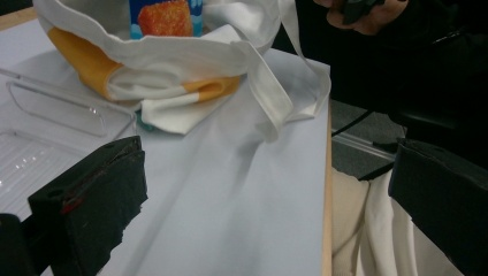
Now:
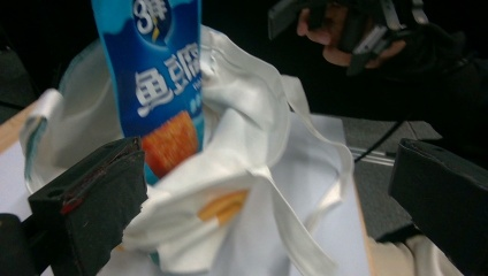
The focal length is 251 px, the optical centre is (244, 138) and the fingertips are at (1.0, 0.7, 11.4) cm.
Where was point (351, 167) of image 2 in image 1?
[328, 91]
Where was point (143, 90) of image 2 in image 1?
out of view
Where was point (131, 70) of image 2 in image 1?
out of view
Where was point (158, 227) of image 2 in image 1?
[144, 85]
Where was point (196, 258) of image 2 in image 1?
[174, 122]
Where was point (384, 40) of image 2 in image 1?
out of view
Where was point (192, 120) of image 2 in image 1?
[191, 15]
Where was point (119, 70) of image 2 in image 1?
out of view
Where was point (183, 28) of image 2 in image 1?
out of view
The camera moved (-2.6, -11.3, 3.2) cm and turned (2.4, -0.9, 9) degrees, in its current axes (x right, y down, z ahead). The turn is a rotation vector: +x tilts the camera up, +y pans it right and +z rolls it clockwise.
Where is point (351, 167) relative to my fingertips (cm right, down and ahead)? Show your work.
Same point in image 1: (328, 91)
Lens distortion: small
Without the rotation = (328, 91) rotated by (-2.4, 0.9, -9) degrees = (324, 89)
Shift in y = 89 - 167 = -78 px
Pixels from centre = 89 - 138 = -49 px
Depth = (focal length × move down - pixels from centre × move ahead) / shift = (251 × (-11.3) - (-49) × 3.2) / (-78) = (-2836.3 - (-156.8)) / (-78) = -2679.5 / (-78) = 34.4 cm
Right of the camera = (x - centre x) × depth / focal length = (351 - 244) × 34.4 / 251 = 14.7 cm
Down from the camera = (y - centre y) × depth / focal length = (167 - 138) × 34.4 / 251 = 4.0 cm
From the fingertips = (right, down, depth) - fingertips = (14.7, 4.0, 34.4) - (1.0, 0.7, 11.4) = (13.7, 3.3, 23.0) cm
Is that point where the fingertips would close? no
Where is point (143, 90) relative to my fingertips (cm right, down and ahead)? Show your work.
Same point in image 1: out of view, so can't triangulate
Depth ≈ 23.2 cm
Right of the camera = (x - centre x) × depth / focal length = (143 - 244) × 23.2 / 251 = -9.3 cm
Down from the camera = (y - centre y) × depth / focal length = (90 - 138) × 23.2 / 251 = -4.4 cm
From the fingertips = (right, down, depth) - fingertips = (-9.3, -4.4, 23.2) - (1.0, 0.7, 11.4) = (-10.3, -5.1, 11.8) cm
Is that point where the fingertips would close? no
